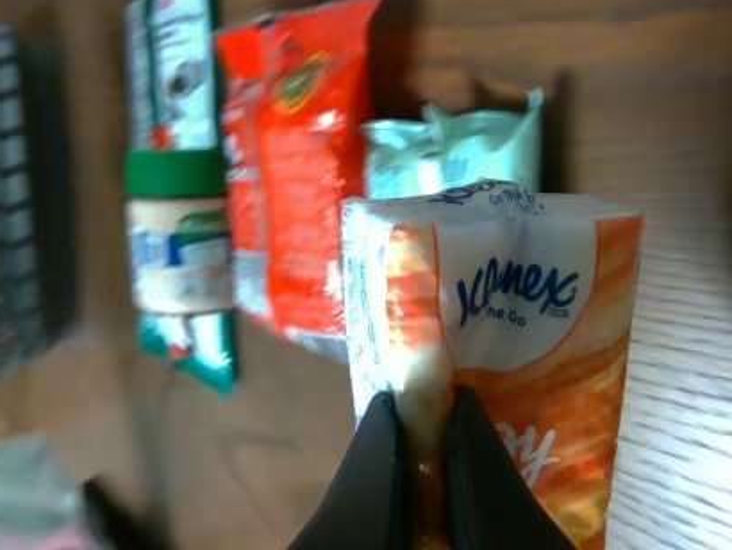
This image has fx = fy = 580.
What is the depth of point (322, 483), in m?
0.312
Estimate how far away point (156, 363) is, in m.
0.476
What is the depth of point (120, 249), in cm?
51.0
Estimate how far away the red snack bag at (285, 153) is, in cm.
25.7
